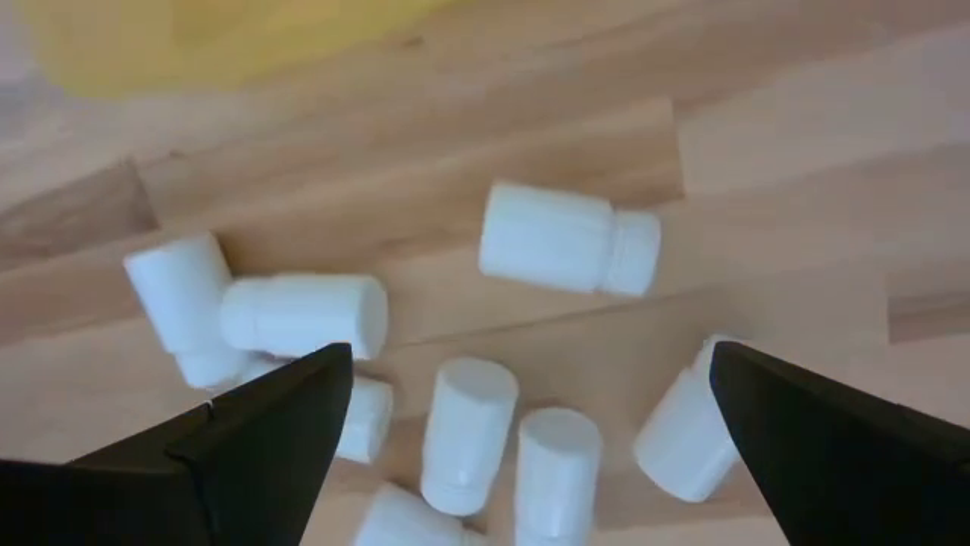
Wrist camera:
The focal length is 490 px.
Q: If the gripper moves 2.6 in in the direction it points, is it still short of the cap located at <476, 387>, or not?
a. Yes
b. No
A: a.
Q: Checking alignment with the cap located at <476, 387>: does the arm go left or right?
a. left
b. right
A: a.
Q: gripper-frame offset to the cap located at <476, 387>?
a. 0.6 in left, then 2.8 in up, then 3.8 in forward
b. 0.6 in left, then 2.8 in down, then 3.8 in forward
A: b.
